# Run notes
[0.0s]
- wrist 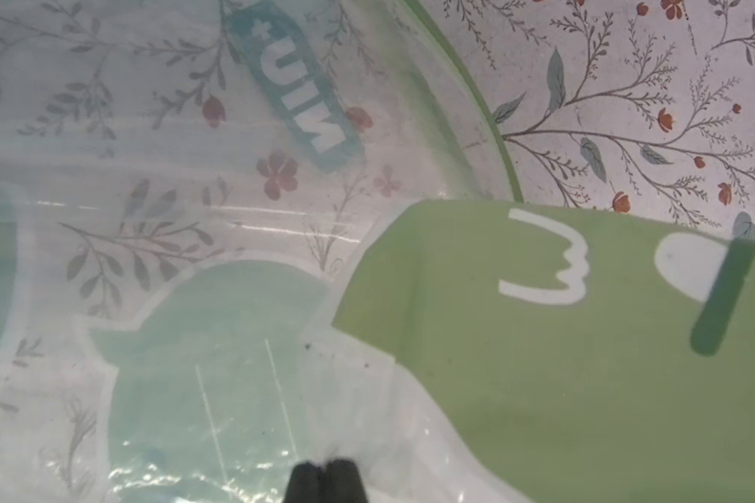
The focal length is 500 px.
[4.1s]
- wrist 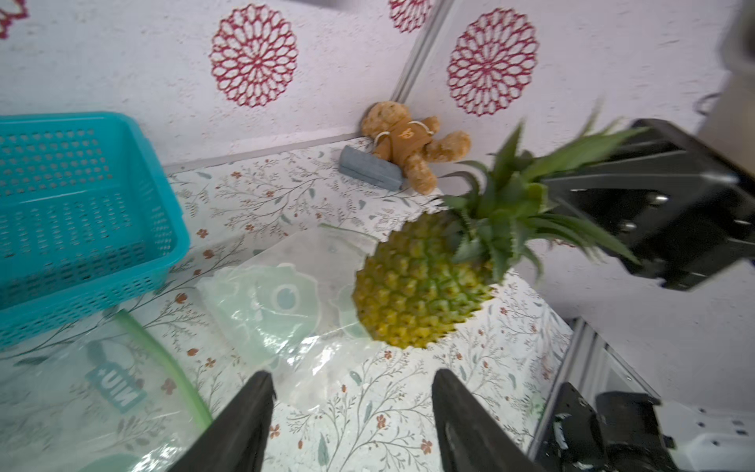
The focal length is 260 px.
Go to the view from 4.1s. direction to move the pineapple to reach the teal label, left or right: left
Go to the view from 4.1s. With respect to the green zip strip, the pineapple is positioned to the right in the frame.
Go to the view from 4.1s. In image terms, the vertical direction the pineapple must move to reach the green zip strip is down.
